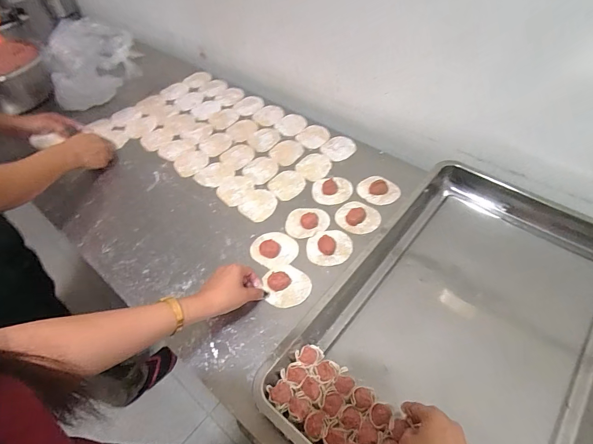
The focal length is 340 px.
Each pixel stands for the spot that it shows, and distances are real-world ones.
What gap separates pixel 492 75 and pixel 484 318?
52.5 cm

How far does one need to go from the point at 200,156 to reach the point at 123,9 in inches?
33.04

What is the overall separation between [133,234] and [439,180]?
2.025ft

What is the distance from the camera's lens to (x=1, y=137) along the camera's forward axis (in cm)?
81.9

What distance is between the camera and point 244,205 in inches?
28.10

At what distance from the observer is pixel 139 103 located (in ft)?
3.15

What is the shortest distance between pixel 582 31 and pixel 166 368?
4.694 feet

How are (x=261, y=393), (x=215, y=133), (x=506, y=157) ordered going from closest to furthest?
(x=261, y=393) → (x=506, y=157) → (x=215, y=133)

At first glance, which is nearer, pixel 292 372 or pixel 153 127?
pixel 292 372

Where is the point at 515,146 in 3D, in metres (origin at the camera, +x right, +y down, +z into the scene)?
(0.420, -0.145, 0.646)

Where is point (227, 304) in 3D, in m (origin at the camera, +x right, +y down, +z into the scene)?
(-0.101, 0.122, 0.510)

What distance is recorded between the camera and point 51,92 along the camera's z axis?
97.3 centimetres

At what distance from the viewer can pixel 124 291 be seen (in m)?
0.61

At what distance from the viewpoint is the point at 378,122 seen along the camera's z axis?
802mm

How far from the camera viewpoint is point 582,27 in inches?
18.82

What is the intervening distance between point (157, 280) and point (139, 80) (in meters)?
0.71

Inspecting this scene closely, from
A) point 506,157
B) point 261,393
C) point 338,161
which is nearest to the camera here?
point 261,393

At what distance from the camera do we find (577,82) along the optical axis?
528 mm

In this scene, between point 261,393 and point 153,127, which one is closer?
point 261,393

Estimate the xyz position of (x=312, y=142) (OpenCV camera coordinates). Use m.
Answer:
(0.040, -0.191, 0.824)

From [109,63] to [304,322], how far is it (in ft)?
3.42

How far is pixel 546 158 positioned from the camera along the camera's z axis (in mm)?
620

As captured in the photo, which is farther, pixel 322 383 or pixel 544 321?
pixel 544 321
